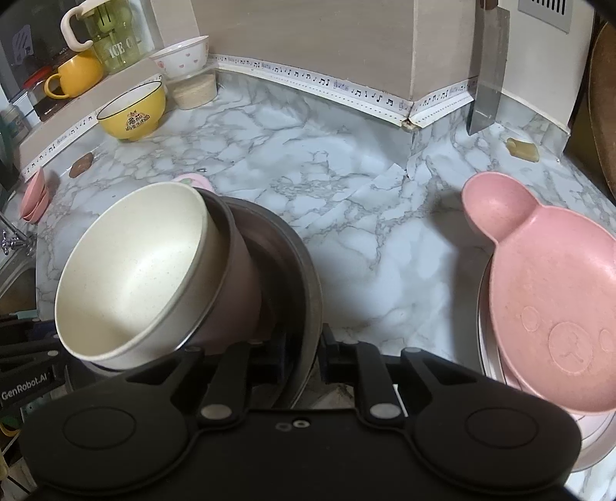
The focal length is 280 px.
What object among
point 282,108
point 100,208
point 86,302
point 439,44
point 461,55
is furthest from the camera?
point 282,108

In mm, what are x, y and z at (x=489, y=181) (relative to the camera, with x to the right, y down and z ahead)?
(147, -63, 184)

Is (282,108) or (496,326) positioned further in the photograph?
(282,108)

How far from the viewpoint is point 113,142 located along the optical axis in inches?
17.00

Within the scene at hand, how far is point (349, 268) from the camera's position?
223mm

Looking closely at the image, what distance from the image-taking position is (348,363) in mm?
92

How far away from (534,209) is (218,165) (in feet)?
1.08

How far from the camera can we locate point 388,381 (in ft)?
0.23

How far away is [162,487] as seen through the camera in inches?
1.31

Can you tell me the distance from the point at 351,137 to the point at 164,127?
326mm

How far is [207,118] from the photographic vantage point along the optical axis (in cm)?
40.8

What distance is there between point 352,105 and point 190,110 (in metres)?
0.33

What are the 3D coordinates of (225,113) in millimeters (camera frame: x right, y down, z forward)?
(-123, -239, 408)

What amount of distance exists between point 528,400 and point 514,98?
44.9 centimetres

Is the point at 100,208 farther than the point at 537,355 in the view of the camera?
Yes

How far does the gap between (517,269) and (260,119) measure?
0.37 m

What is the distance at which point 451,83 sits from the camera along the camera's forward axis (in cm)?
25.5

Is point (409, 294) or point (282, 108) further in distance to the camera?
point (282, 108)

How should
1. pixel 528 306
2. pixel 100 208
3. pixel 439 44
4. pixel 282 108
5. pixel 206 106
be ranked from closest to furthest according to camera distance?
1. pixel 528 306
2. pixel 439 44
3. pixel 100 208
4. pixel 282 108
5. pixel 206 106

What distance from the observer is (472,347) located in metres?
0.17

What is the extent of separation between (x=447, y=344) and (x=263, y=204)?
20.2 cm

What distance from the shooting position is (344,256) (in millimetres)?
229

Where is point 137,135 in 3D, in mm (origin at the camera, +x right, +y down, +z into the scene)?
(-278, -213, 393)
